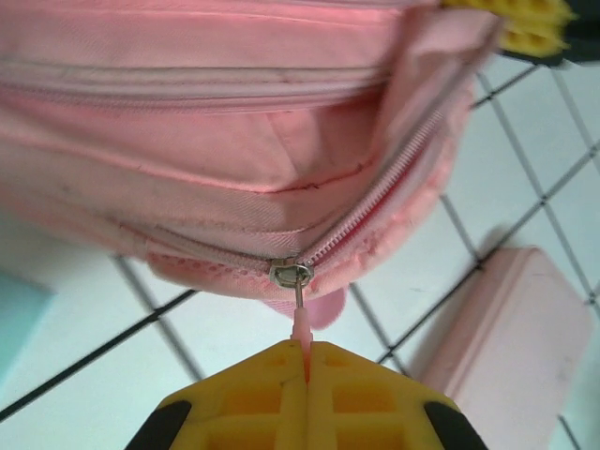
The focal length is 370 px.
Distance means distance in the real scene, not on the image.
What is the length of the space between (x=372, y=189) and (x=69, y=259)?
5.39 inches

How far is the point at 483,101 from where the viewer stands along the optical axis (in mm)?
298

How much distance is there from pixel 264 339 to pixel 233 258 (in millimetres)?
88

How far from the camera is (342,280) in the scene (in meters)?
0.139

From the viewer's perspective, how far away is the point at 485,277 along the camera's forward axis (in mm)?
265

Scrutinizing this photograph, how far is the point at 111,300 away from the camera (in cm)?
17.1

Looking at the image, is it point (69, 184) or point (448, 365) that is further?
point (448, 365)

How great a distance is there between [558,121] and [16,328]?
0.426m

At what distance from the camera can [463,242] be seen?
269 mm

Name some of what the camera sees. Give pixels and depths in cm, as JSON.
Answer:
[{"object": "metal slider", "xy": [291, 273], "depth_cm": 12.5}]

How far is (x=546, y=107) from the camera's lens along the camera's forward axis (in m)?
0.332

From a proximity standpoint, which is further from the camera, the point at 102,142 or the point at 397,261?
the point at 397,261

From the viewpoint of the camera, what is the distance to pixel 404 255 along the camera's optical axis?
9.63 inches

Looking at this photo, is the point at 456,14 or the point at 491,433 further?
the point at 491,433

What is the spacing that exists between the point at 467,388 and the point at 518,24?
198 millimetres

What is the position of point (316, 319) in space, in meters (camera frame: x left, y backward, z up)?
(-0.010, -0.211, -0.052)

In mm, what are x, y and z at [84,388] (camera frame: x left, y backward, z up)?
(95, -163, -72)

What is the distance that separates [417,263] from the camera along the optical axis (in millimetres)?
248
